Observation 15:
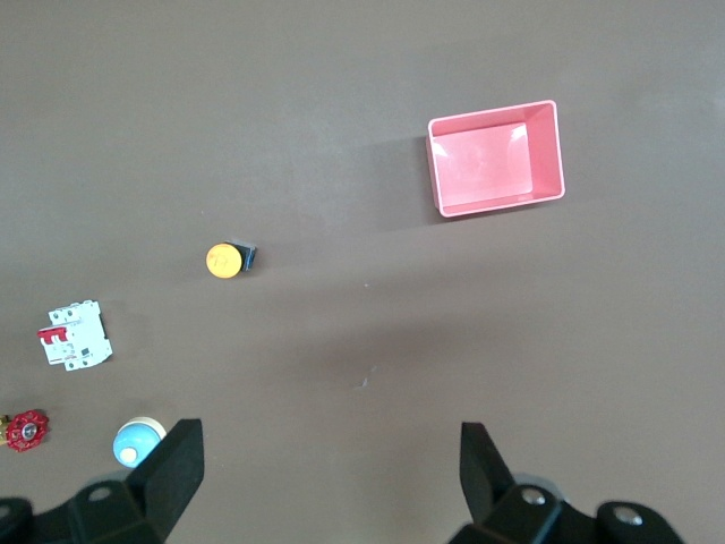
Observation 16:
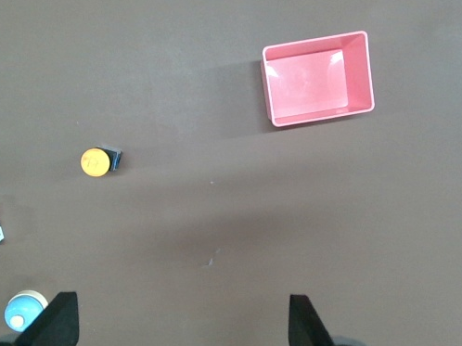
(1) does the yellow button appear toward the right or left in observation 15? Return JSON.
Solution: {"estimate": "left"}
